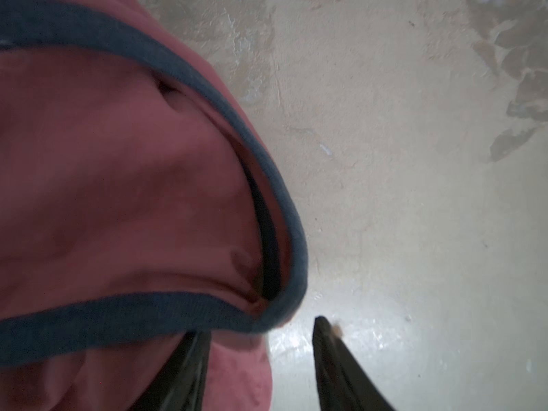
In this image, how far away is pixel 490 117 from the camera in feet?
0.506

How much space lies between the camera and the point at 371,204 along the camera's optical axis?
15.1 cm

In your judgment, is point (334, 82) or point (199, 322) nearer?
point (199, 322)

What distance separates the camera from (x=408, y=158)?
0.496 ft

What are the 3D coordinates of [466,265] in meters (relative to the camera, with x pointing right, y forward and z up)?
(0.123, 0.157, -0.036)

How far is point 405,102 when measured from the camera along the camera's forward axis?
5.90 inches

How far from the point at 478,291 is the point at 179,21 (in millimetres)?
249

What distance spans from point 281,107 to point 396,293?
0.133 meters

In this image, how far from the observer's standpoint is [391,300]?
0.505 feet

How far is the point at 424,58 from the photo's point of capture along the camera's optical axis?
0.492 ft

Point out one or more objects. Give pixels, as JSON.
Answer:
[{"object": "cloth", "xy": [88, 178]}]

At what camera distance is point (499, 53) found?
6.04 inches

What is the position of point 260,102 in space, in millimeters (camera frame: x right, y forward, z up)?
(-9, 143, 61)

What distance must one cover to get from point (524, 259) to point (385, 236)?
0.300 feet

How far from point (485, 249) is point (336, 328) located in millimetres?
107

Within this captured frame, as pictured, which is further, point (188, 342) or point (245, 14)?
point (245, 14)

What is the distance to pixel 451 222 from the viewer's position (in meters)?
0.155

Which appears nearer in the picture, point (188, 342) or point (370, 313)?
point (188, 342)
